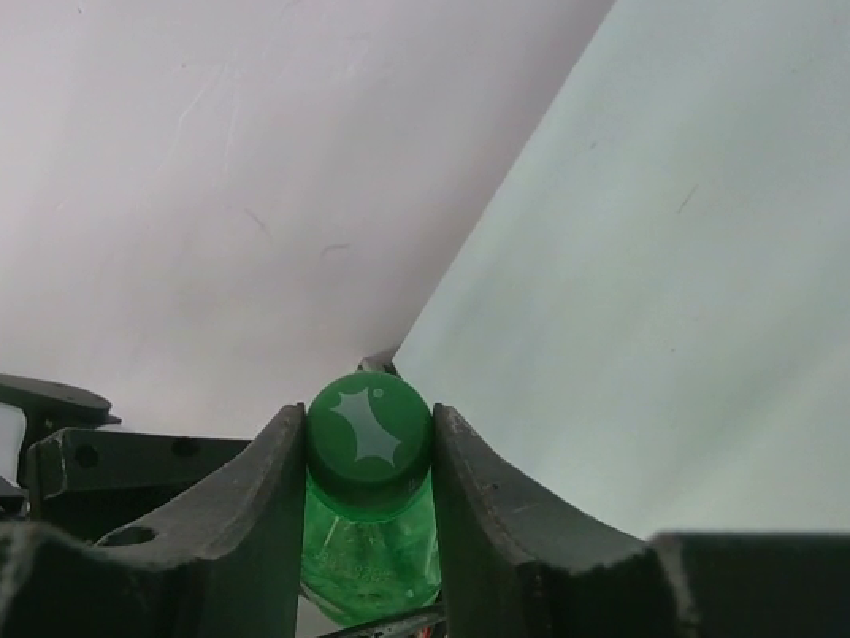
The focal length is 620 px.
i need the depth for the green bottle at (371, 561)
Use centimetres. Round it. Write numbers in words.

eighteen centimetres

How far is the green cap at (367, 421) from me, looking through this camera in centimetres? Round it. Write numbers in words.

thirteen centimetres

